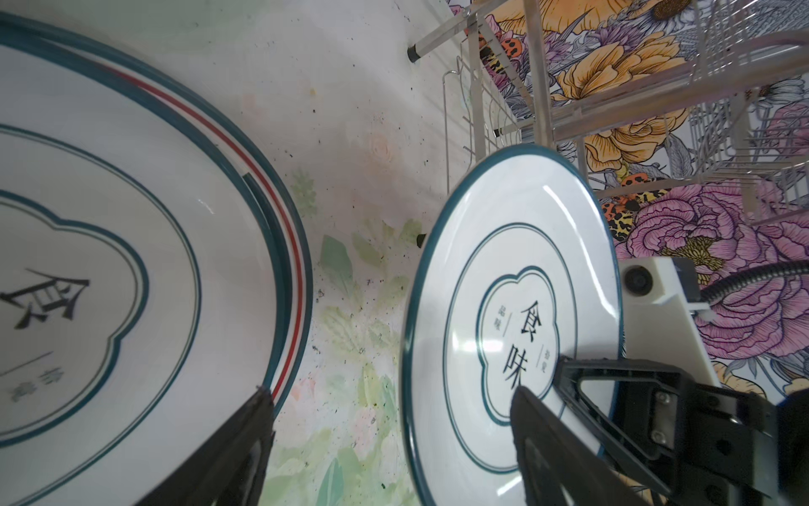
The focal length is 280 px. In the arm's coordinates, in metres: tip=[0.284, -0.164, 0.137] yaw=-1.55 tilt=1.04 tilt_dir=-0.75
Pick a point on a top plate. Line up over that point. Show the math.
Top plate: at (515, 296)
Going straight down, the gripper lands at: (392, 408)
Offset right in the image ≈ 0.078 m
Offset up in the image ≈ 0.034 m
Image right, in the arm's axes = (cos(yaw), sin(yaw)) = (cos(-1.55), sin(-1.55)) = (0.021, -1.000)
Image up, in the arm's axes = (-sin(yaw), cos(yaw)) = (1.000, 0.021)
Move = offset right × image right + offset up × image up = 0.078 × (0.021, -1.000) + 0.034 × (1.000, 0.021) = (0.036, -0.077) m
New position = tip + move = (0.284, -0.164) + (0.036, -0.077) = (0.320, -0.241) m
Length of the move = √(0.036² + (-0.077)²) = 0.085 m
Lined up before moving (within 0.02 m)? 0.085 ≥ 0.02, so no
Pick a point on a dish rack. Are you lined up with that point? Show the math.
Dish rack: at (731, 83)
Going straight down, the gripper lands at: (392, 408)
Offset right in the image ≈ 0.187 m
Offset up in the image ≈ 0.161 m
Image right, in the arm's axes = (cos(yaw), sin(yaw)) = (cos(-1.55), sin(-1.55)) = (0.021, -1.000)
Image up, in the arm's axes = (-sin(yaw), cos(yaw)) = (1.000, 0.021)
Move = offset right × image right + offset up × image up = 0.187 × (0.021, -1.000) + 0.161 × (1.000, 0.021) = (0.165, -0.184) m
New position = tip + move = (0.284, -0.164) + (0.165, -0.184) = (0.449, -0.348) m
Length of the move = √(0.165² + (-0.184)²) = 0.247 m
Lined up (within 0.02 m)? 0.247 ≥ 0.02, so no
